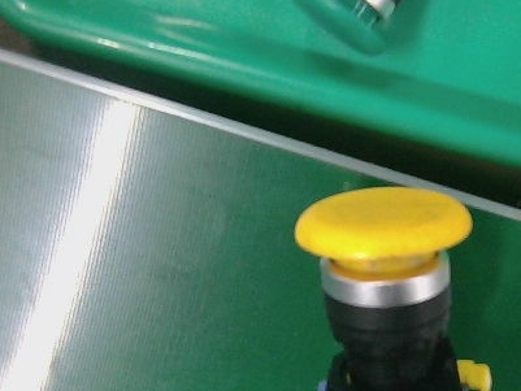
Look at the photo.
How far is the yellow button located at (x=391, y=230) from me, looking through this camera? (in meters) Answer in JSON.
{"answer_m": 0.13}

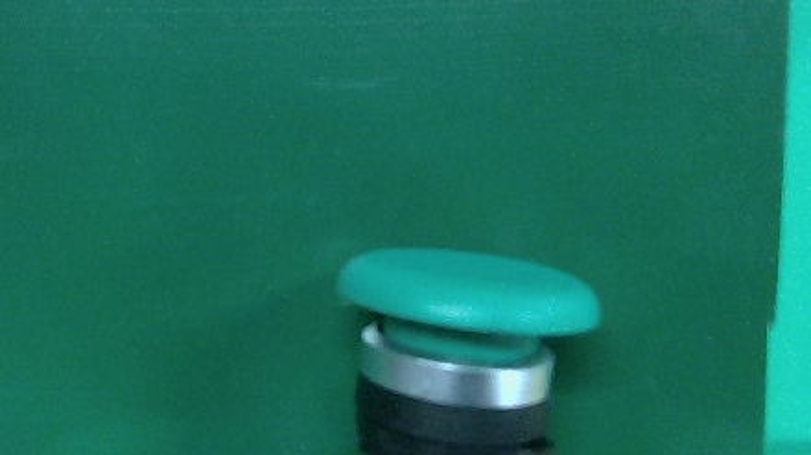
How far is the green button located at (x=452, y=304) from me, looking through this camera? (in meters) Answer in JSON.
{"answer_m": 0.12}

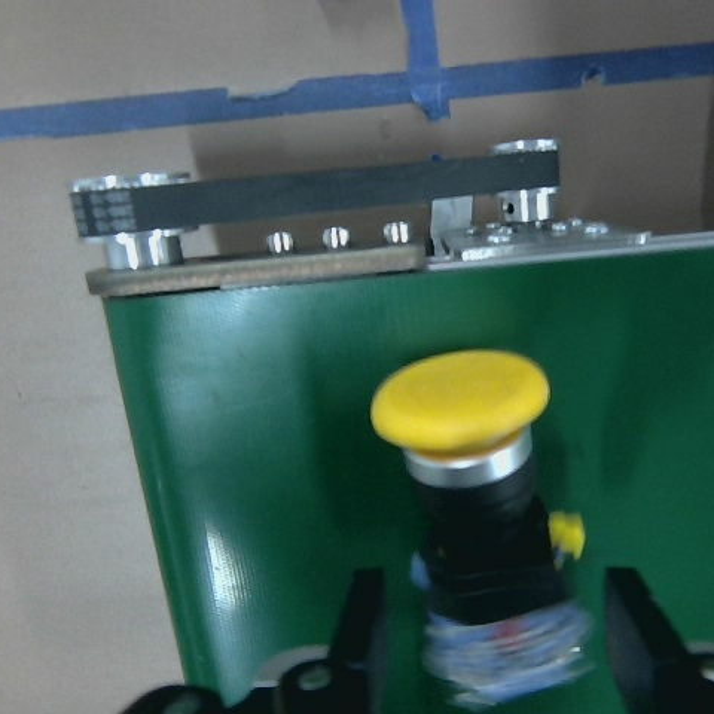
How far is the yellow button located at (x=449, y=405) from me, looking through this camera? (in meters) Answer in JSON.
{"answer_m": 0.16}

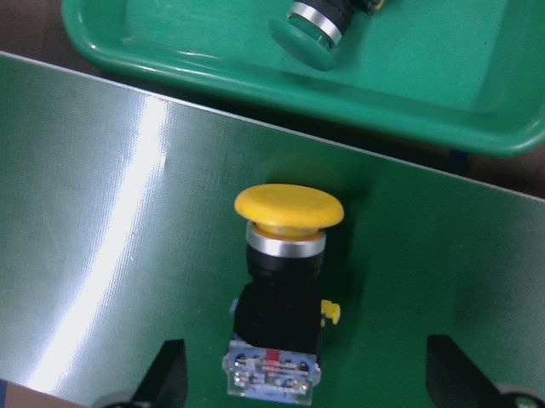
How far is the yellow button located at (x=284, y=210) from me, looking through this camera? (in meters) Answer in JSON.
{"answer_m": 0.13}

